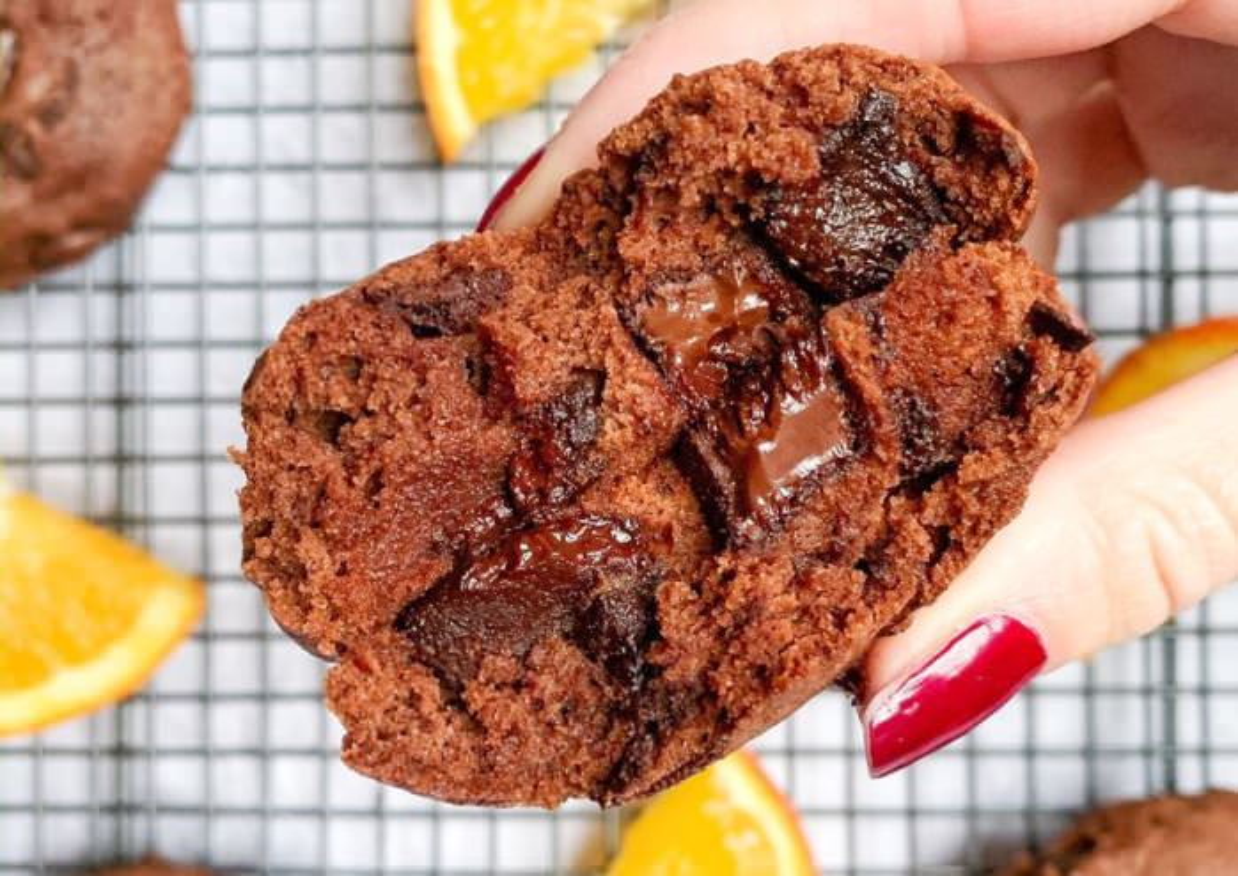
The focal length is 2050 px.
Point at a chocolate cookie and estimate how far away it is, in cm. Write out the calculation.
Location: (664, 437)
Opposite edges: (330, 657), (1033, 181)
Size in pixels = √((1033 − 330)² + (657 − 181)²) = 849 px
True size ≈ 6.7 cm
Distance from the camera = focal length × true size / size in pixels = 2050 × 6.7 / 849 = 16.2 cm
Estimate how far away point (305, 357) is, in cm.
16.2
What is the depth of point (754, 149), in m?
0.160
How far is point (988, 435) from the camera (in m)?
0.160
